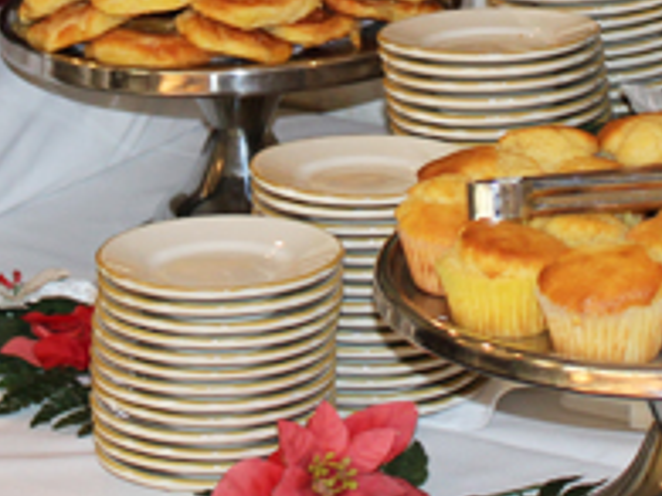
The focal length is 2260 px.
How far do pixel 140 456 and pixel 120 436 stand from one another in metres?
0.02

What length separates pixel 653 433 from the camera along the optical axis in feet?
3.89

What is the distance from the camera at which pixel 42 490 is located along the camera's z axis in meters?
1.29

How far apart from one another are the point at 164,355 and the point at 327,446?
10 centimetres

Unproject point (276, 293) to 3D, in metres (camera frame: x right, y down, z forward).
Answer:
(-0.03, 0.02, 1.23)

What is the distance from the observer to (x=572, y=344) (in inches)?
41.3

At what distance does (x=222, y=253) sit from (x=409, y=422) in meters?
0.15

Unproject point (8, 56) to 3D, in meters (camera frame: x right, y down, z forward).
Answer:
(-0.23, -0.14, 1.60)

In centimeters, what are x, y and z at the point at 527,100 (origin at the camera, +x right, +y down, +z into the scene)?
(12, -9, 144)

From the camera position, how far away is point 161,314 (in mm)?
1228

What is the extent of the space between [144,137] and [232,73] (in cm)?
42

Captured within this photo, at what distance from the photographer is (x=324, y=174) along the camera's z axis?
1.41m

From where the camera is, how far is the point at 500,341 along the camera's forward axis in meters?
1.07

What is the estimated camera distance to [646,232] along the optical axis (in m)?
1.11

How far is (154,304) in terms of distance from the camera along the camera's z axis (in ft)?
4.02

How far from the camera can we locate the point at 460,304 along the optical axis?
108cm
